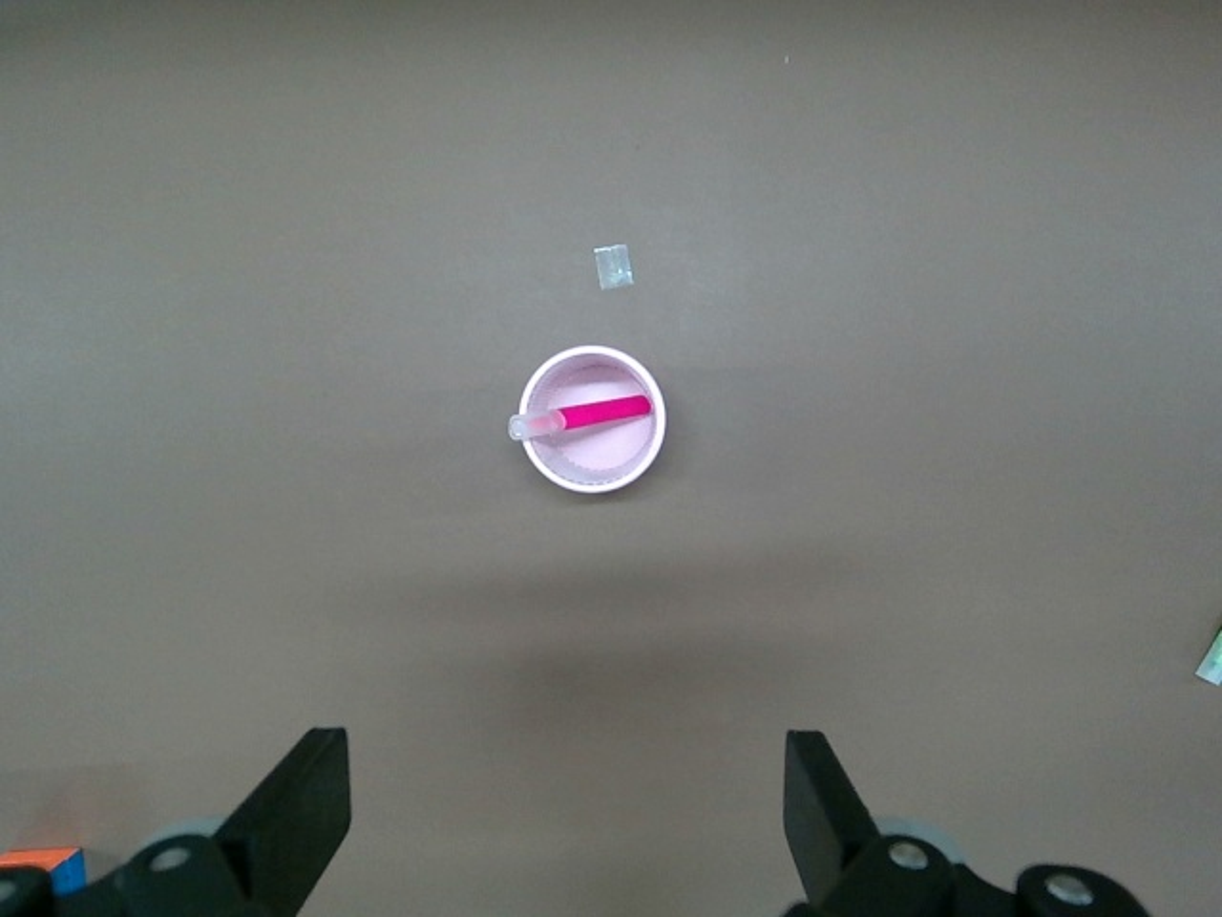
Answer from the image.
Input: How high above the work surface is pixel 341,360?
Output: 0.0 cm
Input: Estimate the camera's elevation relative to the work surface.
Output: 54.8 cm
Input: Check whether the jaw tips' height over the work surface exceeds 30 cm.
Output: yes
